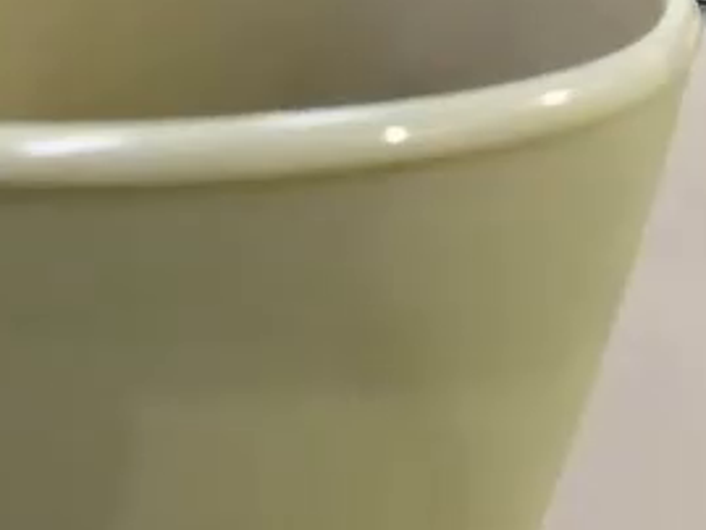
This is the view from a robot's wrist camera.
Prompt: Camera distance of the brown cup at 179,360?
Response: 53mm

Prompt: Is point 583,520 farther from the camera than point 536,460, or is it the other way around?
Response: Point 583,520

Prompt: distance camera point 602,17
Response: 86mm

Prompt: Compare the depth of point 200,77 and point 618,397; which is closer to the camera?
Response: Point 200,77

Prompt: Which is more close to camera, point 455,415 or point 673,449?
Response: Point 455,415

